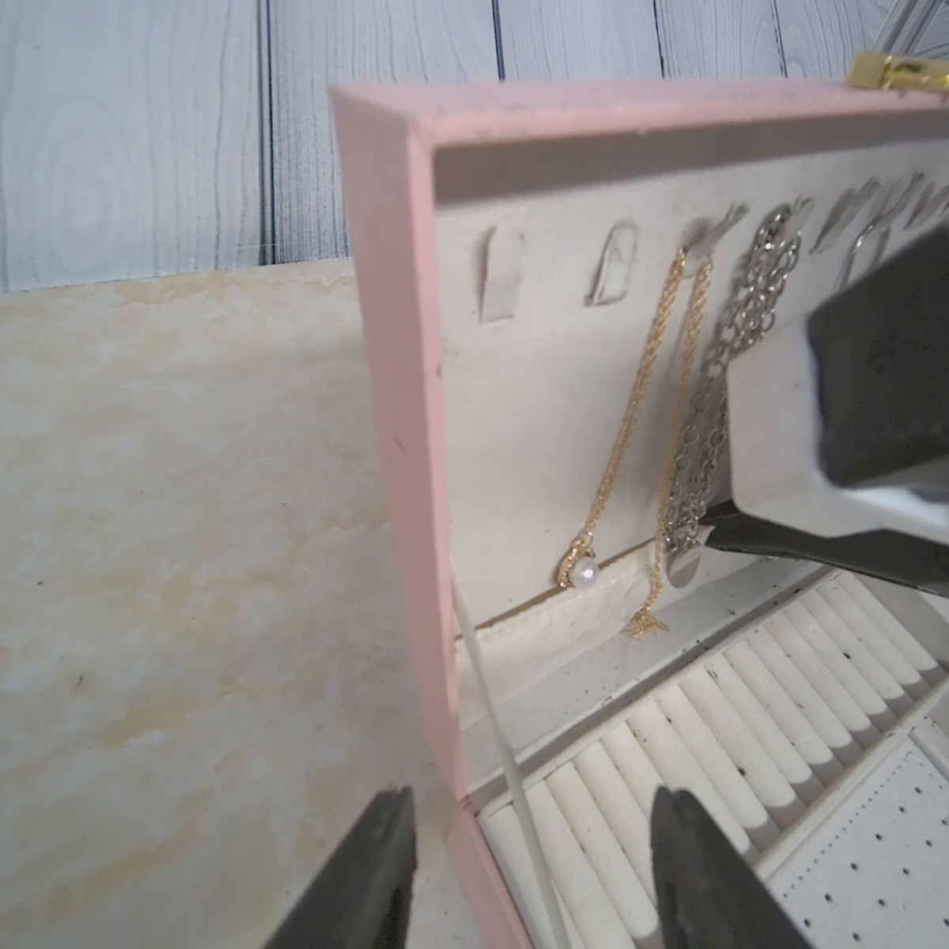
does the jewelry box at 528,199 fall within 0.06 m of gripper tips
No.
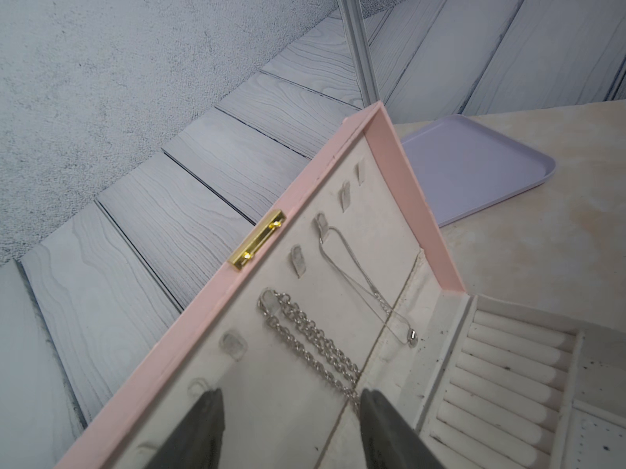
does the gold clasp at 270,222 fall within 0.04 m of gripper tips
No.
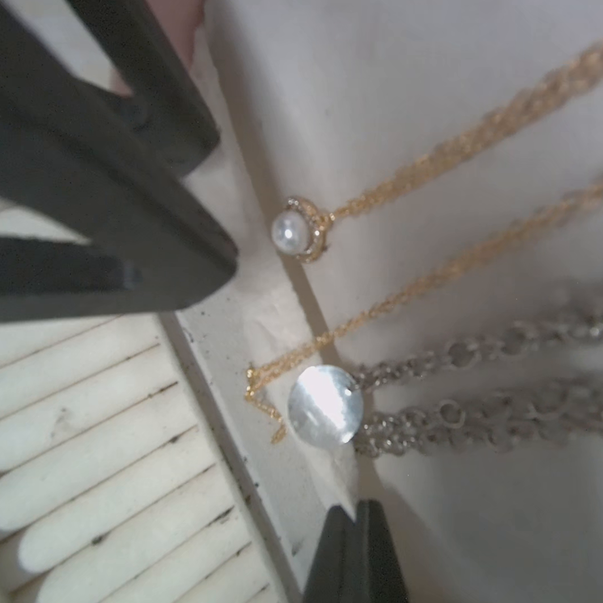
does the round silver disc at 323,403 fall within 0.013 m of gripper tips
No.
